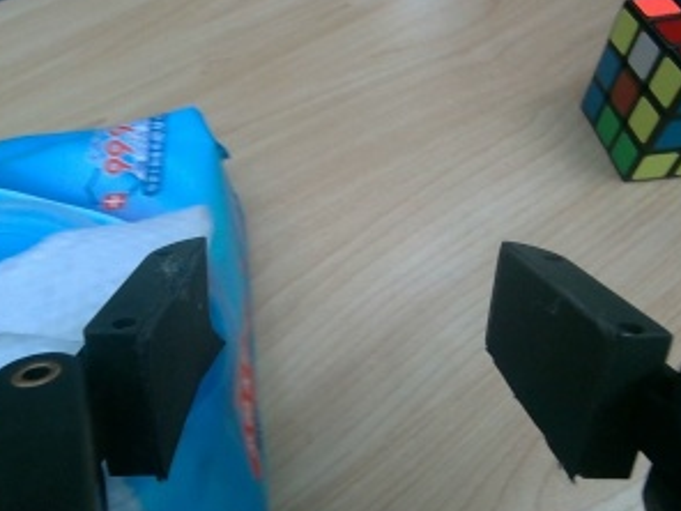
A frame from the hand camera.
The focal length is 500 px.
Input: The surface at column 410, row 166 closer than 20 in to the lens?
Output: yes
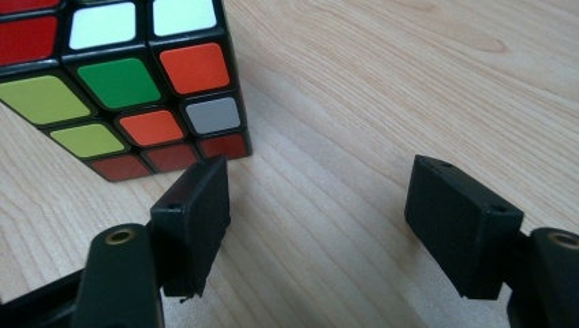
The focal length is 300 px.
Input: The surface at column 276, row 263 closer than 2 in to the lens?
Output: no
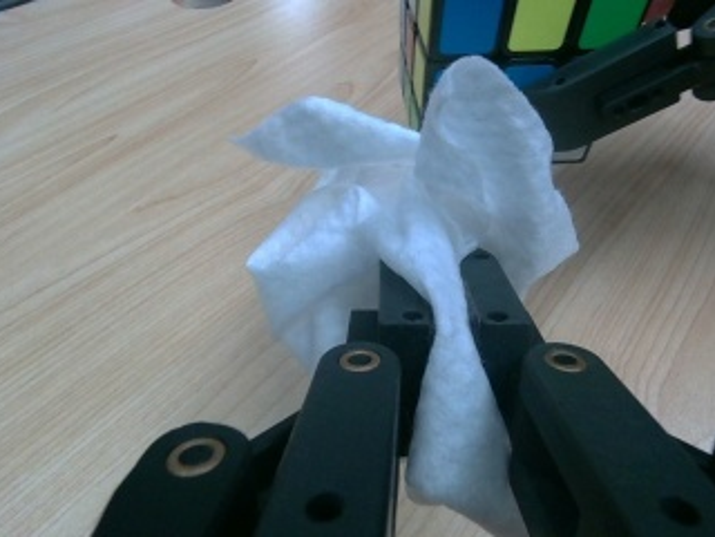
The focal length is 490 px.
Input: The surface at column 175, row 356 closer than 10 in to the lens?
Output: yes
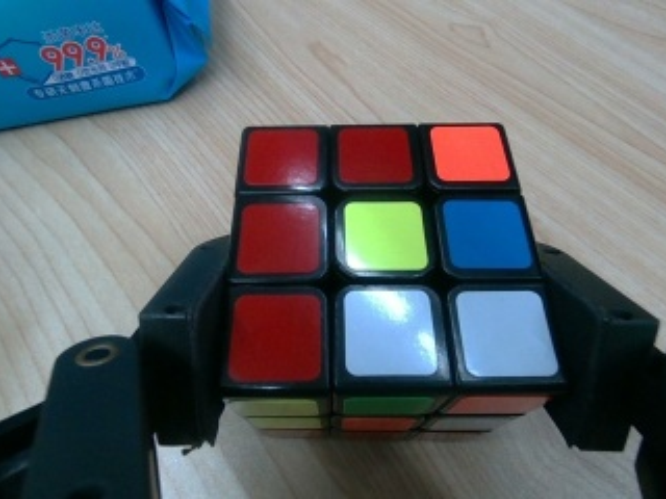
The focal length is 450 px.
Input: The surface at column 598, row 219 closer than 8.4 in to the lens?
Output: yes
